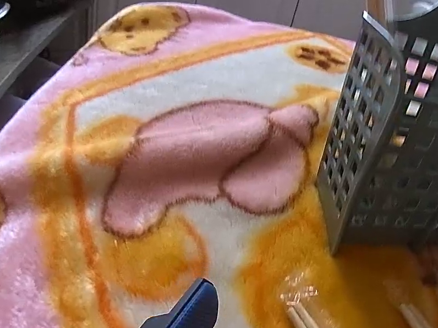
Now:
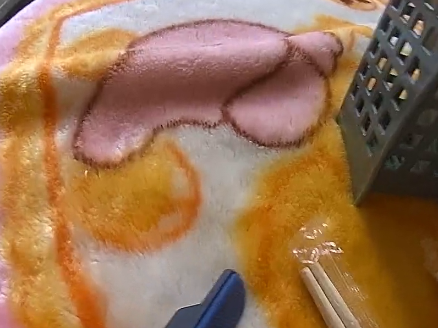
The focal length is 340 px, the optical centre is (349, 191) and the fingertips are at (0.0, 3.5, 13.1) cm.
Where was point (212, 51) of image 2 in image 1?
[207, 136]
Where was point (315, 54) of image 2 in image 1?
[294, 127]
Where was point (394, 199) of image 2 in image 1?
[364, 248]
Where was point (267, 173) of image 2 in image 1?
[258, 236]
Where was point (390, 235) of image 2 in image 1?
[361, 278]
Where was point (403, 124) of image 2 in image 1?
[357, 191]
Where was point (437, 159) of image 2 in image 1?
[394, 213]
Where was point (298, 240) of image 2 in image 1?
[284, 287]
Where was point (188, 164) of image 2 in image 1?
[195, 232]
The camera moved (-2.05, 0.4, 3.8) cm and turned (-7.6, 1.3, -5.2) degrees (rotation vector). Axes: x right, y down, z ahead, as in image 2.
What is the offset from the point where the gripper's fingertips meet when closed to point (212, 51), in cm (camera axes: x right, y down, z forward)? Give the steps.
Match in image 1: (207, 136)
Lens distortion: too large to triangulate
Depth by eye ≈ 17.0 cm
Right of the camera ≈ -7.8 cm
Down from the camera ≈ -7.9 cm
From the fingertips = (right, down, depth) - fingertips = (-7.8, -7.9, 17.0) - (0.0, 3.5, 13.1) = (-7.8, -11.4, 3.9) cm
If I closed now, would that point be between the fingertips? no
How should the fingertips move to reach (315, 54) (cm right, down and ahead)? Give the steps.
Match in image 1: (294, 127)
Lens distortion: small
Without the rotation = (294, 127) rotated by (7.6, -1.3, 5.2) degrees = (292, 73)
Parallax in x = 292 - 315 = -23 px
Pixels from centre = 292 - 349 = -57 px
Depth = (focal length * move right - pixels from centre * move ahead) / parallax = (340 * (-2.05) - (-57) * 3.8) / (-23) = (-697 - (-216.6)) / (-23) = -480.4 / (-23) = 20.9 cm
Right of the camera ≈ -2.2 cm
Down from the camera ≈ -9.0 cm
From the fingertips = (right, down, depth) - fingertips = (-2.2, -9.0, 20.9) - (0.0, 3.5, 13.1) = (-2.2, -12.5, 7.8) cm
If I closed now, would that point be between the fingertips? no
